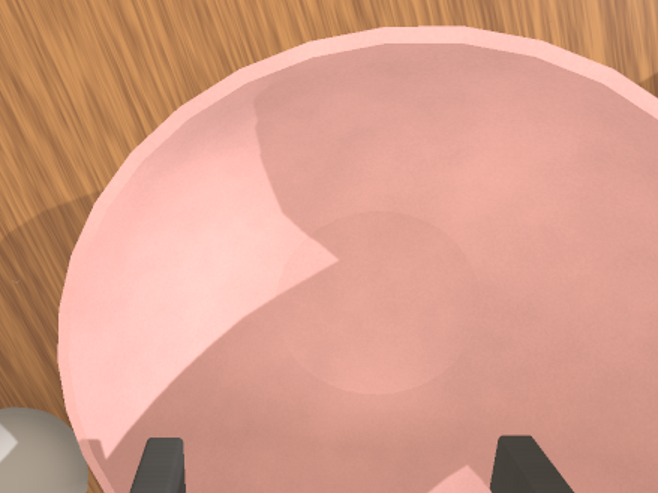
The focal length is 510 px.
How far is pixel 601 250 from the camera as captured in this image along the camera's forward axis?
15.0 centimetres

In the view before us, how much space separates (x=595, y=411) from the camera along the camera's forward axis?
0.534 feet

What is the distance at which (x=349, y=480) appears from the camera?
0.18 metres

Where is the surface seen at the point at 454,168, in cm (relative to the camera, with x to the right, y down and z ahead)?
(3.7, -2.3, 15.4)

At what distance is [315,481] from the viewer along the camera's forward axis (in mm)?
181

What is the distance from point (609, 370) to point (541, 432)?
31 millimetres

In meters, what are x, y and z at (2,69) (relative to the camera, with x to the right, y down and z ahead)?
(-0.106, -0.057, 0.155)

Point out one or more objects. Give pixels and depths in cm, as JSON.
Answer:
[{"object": "bowl", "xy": [415, 316], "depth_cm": 17.9}]

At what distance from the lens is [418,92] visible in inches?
5.02

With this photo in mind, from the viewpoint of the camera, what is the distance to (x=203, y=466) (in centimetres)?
16.5

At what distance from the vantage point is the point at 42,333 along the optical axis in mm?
186

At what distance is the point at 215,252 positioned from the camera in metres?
0.16
